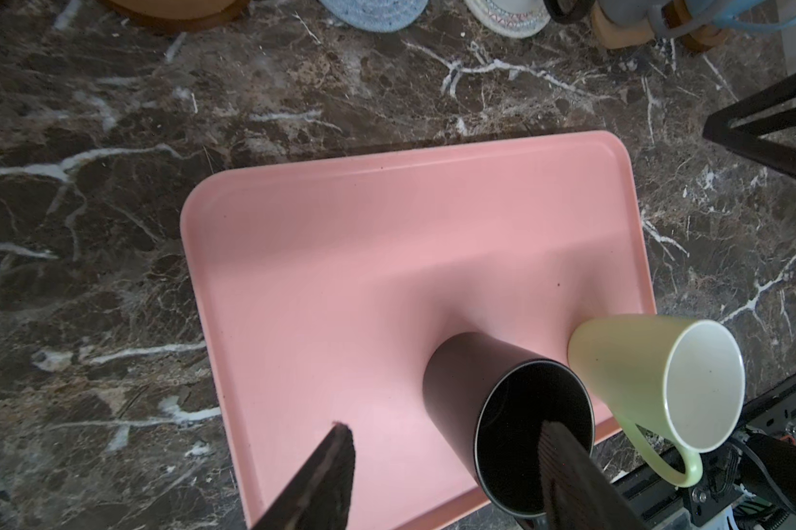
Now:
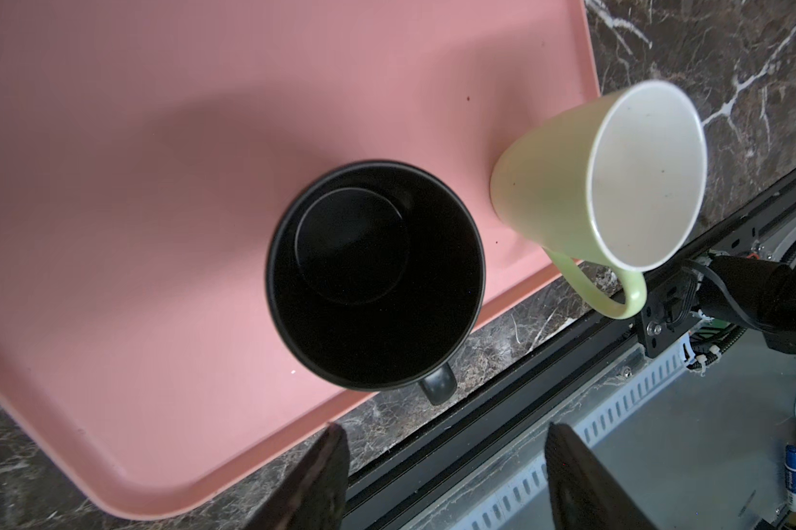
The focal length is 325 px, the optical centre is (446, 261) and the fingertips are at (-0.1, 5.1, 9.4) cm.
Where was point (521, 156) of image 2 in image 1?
[600, 337]
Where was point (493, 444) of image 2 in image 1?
out of view
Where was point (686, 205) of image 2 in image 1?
[733, 404]
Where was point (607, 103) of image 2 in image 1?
[674, 328]
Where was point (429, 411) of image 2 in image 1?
out of view
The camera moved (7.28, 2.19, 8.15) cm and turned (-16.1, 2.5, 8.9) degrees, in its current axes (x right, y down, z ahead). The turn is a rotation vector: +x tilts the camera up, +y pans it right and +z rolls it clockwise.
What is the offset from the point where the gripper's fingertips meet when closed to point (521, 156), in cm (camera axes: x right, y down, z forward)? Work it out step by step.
In image 1: (600, 337)
Lens distortion: small, but non-square pixels can throw off triangulation
Estimated depth ≈ 19.5 cm
Right of the camera ≈ 4.5 cm
Down from the camera ≈ -5.9 cm
From the fingertips = (right, down, depth) - fingertips = (4.5, -5.9, 19.5) - (-0.1, 5.1, 9.4) = (4.6, -11.0, 10.1) cm
Would closing now pinch that exact spot? no
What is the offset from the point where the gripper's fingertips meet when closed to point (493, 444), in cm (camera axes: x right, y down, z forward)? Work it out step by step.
In image 1: out of view, so can't triangulate
Estimated depth ≈ 27.9 cm
Right of the camera ≈ 4.0 cm
Down from the camera ≈ 14.7 cm
From the fingertips = (right, down, depth) - fingertips = (4.0, 14.7, 27.9) - (-0.1, 5.1, 9.4) = (4.1, 9.6, 18.5) cm
Would closing now pinch that exact spot? no
